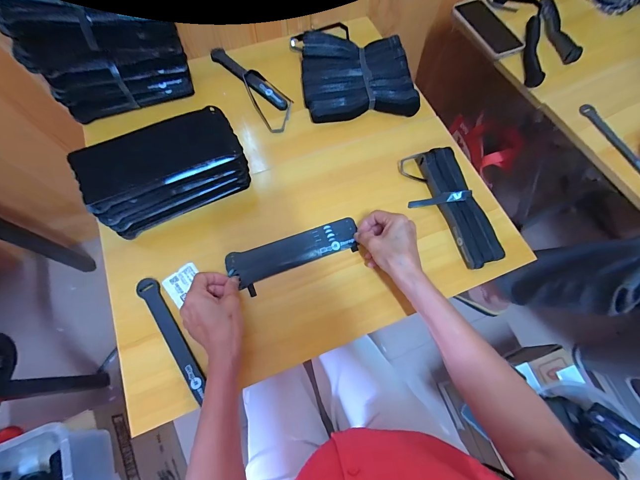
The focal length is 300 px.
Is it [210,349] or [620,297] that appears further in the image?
[620,297]

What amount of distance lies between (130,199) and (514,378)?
1.630 ft

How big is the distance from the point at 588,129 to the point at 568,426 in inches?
23.10

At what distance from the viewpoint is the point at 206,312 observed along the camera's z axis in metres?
0.356

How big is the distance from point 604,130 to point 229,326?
71.2 centimetres

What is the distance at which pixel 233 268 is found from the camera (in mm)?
433

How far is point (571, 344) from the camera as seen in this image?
863mm

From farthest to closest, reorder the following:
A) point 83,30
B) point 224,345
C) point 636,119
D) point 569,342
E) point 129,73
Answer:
point 569,342 > point 636,119 > point 129,73 > point 83,30 > point 224,345

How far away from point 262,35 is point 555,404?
977 mm

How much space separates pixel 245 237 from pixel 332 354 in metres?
0.224

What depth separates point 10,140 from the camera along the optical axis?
603 millimetres

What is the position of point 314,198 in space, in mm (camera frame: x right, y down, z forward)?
(-9, -67, 483)

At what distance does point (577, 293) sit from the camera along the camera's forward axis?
602 millimetres

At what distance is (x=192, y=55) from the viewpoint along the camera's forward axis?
588 millimetres

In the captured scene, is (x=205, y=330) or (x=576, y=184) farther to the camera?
(x=576, y=184)

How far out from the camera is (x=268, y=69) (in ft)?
1.900

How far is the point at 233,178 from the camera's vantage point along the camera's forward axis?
0.452 metres

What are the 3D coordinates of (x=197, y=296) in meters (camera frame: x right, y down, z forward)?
(-0.149, 0.068, 0.366)

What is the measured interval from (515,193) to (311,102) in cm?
68.4

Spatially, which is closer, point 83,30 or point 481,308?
point 83,30

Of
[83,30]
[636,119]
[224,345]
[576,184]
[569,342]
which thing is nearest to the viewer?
[224,345]

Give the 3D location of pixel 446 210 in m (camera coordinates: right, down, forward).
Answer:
(0.195, -0.046, 0.465)

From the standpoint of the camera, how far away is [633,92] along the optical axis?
0.557 m
